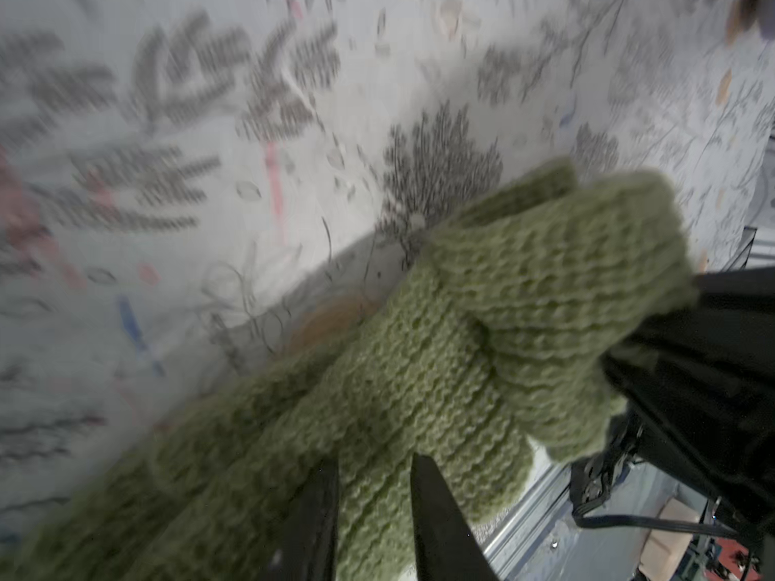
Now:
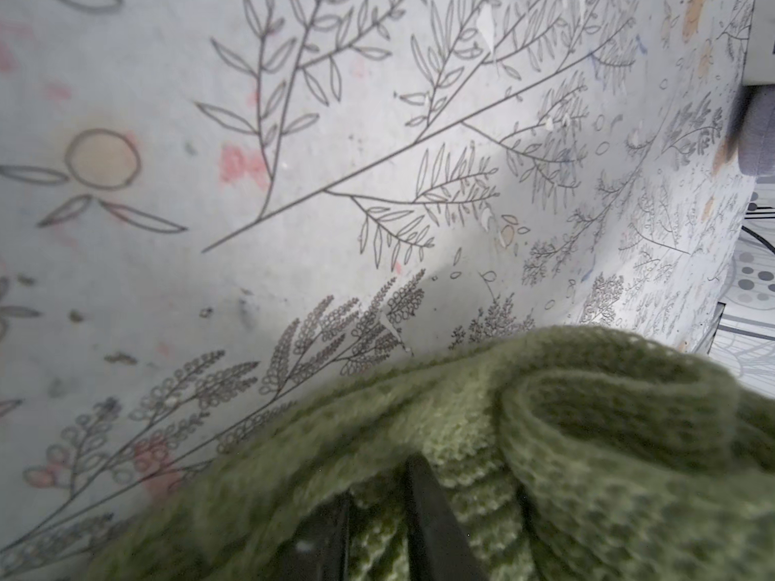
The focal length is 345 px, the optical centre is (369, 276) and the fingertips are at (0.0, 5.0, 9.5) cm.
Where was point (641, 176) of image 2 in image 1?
[629, 5]
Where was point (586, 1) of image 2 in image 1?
out of view
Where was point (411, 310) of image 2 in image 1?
[325, 78]
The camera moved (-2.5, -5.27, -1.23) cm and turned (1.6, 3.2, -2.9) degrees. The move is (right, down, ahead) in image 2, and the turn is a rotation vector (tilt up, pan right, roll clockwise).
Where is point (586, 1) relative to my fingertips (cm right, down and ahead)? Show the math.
In image 1: out of view, so can't triangulate
Depth by eye ≈ 10.7 cm
Right of the camera ≈ 6.7 cm
Down from the camera ≈ -8.0 cm
Offset = (right, down, depth) - fingertips = (6.7, -8.0, 10.7) - (0.0, 5.0, 9.5) = (6.7, -13.0, 1.2) cm
If I closed now, would that point be between the fingertips? no
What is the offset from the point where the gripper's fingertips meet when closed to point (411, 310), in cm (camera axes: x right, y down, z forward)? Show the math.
In image 1: (325, 78)
Lens distortion: small
With the camera's turn undone = (325, 78) rotated by (-1.6, -3.2, 2.9) degrees = (316, 87)
Shift in y = 87 - 310 = -223 px
Pixels from centre = 87 - 276 = -189 px
Depth = (focal length × move down - pixels from centre × move ahead) / shift = (345 × (-5.27) - (-189) × (-1.23)) / (-223) = (-1818.15 - 232.47) / (-223) = -2050.62 / (-223) = 9.2 cm
Right of the camera = (x - centre x) × depth / focal length = (411 - 369) × 9.2 / 345 = 1.1 cm
Down from the camera = (y - centre y) × depth / focal length = (310 - 276) × 9.2 / 345 = 0.9 cm
Offset = (right, down, depth) - fingertips = (1.1, 0.9, 9.2) - (0.0, 5.0, 9.5) = (1.1, -4.1, -0.3) cm
If I closed now, would that point be between the fingertips? no
